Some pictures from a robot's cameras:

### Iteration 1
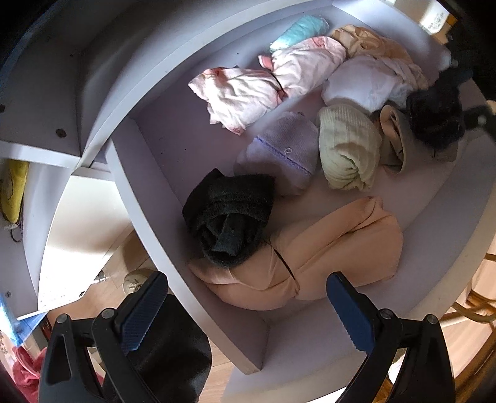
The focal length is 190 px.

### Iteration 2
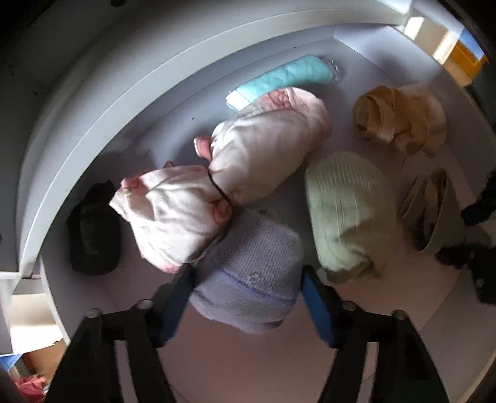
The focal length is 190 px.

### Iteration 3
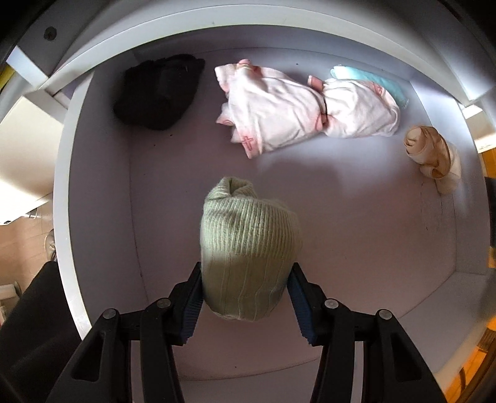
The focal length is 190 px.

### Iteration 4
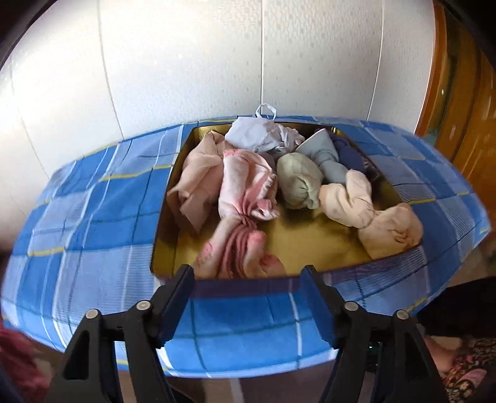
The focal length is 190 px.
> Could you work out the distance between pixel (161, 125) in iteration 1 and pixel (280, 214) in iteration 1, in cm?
22.7 cm or so.
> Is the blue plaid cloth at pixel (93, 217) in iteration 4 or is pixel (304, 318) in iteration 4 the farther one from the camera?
That's the blue plaid cloth at pixel (93, 217) in iteration 4.
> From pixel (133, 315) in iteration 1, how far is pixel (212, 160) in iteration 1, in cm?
I'd say 21.1 cm.
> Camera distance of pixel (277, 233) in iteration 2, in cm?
I'd estimate 11.3 cm.
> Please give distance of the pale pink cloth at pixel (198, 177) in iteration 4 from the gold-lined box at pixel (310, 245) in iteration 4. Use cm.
Close to 16.0 cm.
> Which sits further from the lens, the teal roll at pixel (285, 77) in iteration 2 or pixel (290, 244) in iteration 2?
That would be the teal roll at pixel (285, 77) in iteration 2.
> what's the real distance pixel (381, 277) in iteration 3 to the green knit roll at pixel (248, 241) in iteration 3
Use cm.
18.1 cm
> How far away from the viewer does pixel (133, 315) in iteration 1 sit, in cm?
Maybe 6.4 cm.
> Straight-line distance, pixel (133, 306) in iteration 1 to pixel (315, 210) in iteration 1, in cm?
I get 21.0 cm.
